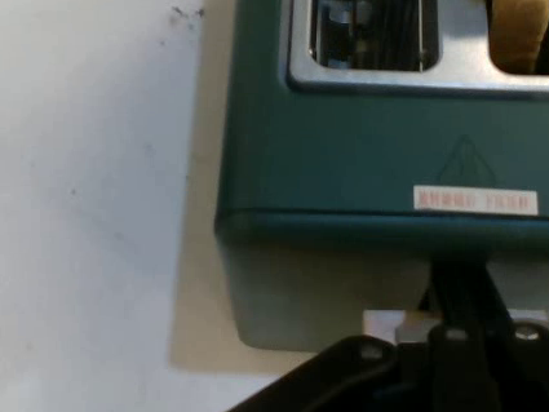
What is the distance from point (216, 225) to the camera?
0.604ft

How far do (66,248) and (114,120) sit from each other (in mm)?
63

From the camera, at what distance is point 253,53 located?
0.194m

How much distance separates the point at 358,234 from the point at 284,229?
17 mm

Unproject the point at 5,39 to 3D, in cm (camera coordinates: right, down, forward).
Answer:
(-12.8, -8.0, 38.2)

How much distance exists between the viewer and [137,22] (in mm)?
384

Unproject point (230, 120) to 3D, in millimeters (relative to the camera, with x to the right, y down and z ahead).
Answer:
(-11, -21, 191)

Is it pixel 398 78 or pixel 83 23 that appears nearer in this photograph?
pixel 398 78

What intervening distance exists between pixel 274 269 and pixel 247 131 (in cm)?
3.6

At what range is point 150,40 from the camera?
0.381 meters

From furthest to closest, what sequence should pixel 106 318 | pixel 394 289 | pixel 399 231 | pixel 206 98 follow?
pixel 206 98, pixel 106 318, pixel 394 289, pixel 399 231

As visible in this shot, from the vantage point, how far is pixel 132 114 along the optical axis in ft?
1.206

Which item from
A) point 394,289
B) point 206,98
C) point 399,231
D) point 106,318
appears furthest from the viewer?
point 206,98

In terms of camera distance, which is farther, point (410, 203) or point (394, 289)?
point (394, 289)

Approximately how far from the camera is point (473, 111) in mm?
186

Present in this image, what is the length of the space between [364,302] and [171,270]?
0.136 meters

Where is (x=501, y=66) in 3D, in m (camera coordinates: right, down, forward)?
(0.063, -0.039, 0.213)

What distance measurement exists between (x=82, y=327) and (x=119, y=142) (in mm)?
85

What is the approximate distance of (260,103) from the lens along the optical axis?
0.618ft

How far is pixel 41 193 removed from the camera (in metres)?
0.355

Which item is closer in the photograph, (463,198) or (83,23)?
(463,198)

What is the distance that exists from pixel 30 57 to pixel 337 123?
238 mm

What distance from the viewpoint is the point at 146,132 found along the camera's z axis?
364 mm
